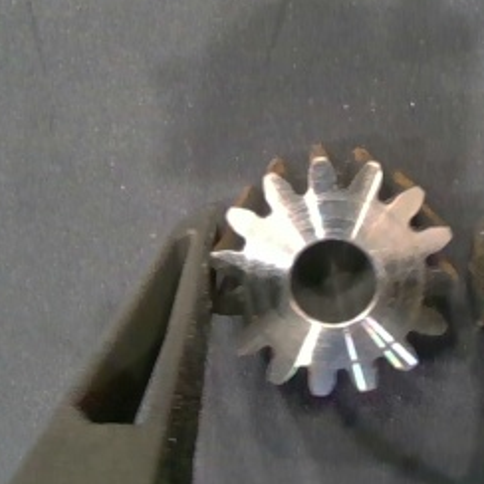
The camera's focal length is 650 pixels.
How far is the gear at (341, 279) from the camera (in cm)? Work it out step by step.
Physical span ≈ 4.1 cm
Opposite edges: (310, 172), (373, 387)
Apparent span = √((373 - 310)² + (387 - 172)²) = 224 px
Depth = focal length × physical span / apparent span = 650 × 4.1 / 224 = 11.9 cm
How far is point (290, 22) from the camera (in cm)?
12.2
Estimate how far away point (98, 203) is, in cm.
13.2
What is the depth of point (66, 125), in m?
0.128
